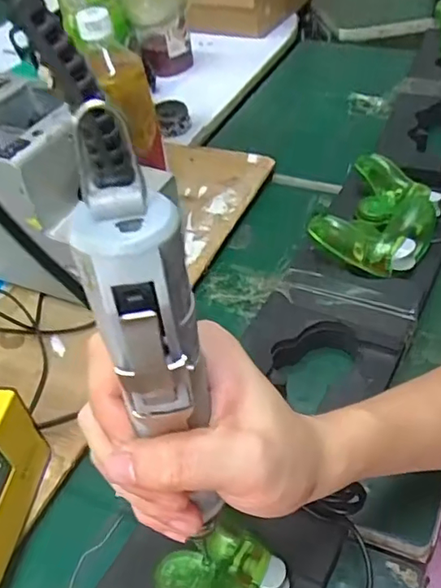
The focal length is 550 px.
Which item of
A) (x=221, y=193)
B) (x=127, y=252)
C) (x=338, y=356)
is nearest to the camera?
(x=127, y=252)

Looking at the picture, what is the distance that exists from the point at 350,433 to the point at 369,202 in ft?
1.185

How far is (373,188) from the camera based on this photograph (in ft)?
1.954

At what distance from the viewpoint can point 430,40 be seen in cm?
95.4

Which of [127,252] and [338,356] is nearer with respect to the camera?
[127,252]

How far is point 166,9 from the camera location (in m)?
0.692

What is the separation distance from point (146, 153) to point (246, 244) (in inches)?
5.61

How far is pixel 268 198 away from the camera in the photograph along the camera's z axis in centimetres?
67.9

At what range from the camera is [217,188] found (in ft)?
2.190

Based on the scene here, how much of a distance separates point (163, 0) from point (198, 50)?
1.203ft

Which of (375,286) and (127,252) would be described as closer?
(127,252)

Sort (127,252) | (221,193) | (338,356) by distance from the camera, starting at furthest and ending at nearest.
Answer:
(221,193)
(338,356)
(127,252)

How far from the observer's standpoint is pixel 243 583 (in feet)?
0.951

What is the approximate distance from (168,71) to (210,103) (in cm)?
8.3

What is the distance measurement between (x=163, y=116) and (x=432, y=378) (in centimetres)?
57.6

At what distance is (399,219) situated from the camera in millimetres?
513

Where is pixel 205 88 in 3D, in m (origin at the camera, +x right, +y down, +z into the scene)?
(-0.018, -0.321, 0.974)

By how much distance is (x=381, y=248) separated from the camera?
19.67 inches

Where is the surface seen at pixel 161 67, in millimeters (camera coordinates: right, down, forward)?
(-87, -339, 948)

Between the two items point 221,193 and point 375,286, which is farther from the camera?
point 221,193

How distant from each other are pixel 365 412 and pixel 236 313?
27.1 cm

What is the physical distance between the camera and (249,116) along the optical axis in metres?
0.851

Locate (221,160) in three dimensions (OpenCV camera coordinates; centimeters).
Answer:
(0.4, -15.7, 72.1)
